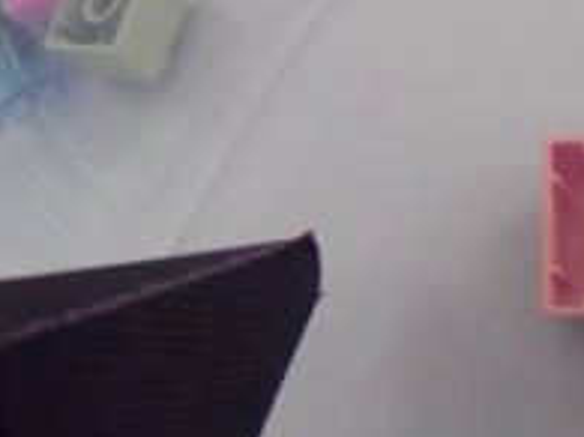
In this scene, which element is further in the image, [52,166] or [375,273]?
[52,166]

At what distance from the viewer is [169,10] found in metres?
0.18

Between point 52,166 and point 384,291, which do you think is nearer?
point 384,291

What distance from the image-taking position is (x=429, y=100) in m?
0.15

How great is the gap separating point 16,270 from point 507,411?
15.0 cm

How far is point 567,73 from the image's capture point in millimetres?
134

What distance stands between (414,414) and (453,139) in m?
0.06

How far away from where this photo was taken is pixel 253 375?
102 millimetres

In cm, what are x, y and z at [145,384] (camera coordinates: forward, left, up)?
(7.8, 1.8, -2.0)

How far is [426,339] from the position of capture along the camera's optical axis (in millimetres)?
137

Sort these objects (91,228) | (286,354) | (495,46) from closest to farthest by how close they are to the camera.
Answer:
(286,354)
(495,46)
(91,228)

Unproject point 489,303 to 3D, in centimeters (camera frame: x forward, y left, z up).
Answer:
(13.3, -3.9, -1.8)

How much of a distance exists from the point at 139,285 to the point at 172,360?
0.034 feet

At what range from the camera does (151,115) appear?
0.19 meters

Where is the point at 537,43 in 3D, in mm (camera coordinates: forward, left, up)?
(139, -54, 39)

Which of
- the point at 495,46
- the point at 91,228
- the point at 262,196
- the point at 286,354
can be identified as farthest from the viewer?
the point at 91,228

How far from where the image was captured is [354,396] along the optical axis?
14.2 centimetres

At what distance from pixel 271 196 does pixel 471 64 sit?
57mm

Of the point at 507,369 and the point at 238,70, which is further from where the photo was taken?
the point at 238,70

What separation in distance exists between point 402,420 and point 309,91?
0.263 ft

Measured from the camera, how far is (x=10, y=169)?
216 mm

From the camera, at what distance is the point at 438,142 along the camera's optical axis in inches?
5.73
